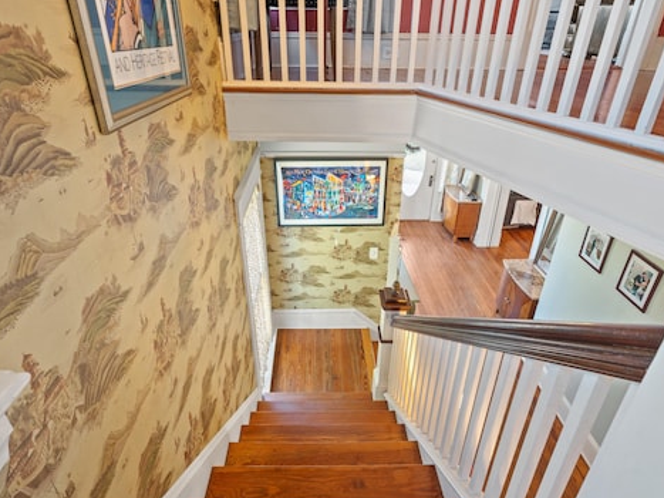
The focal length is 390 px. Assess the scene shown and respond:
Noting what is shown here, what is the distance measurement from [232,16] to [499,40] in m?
1.37

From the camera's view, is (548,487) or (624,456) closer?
(624,456)

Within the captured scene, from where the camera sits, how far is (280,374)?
4.28 meters

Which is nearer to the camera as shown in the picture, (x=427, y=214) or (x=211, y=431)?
(x=211, y=431)

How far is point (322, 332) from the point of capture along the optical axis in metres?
4.85

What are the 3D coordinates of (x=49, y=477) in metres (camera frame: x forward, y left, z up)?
(0.75, 0.54, -0.44)

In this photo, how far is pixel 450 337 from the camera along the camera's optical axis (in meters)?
1.41

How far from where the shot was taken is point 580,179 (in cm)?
126

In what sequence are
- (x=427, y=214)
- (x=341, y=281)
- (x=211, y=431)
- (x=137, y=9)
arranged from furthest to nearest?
(x=427, y=214)
(x=341, y=281)
(x=211, y=431)
(x=137, y=9)

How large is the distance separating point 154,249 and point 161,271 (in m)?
0.09

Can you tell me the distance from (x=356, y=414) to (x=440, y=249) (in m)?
4.22

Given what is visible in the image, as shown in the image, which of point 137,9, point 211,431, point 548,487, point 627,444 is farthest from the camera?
point 211,431

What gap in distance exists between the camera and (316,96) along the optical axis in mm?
2084

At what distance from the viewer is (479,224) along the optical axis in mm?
6482

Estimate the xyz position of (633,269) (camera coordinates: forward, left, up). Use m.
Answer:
(2.62, -2.00, -0.14)

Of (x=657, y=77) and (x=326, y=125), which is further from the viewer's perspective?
(x=326, y=125)

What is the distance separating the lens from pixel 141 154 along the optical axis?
3.69 ft

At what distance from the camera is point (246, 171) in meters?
2.86

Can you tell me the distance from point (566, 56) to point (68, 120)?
406 cm

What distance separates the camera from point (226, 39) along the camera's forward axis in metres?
1.99

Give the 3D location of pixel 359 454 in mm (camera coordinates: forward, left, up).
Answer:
(2038, -138, -1063)

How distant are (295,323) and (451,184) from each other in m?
3.88

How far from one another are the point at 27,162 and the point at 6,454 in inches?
18.4
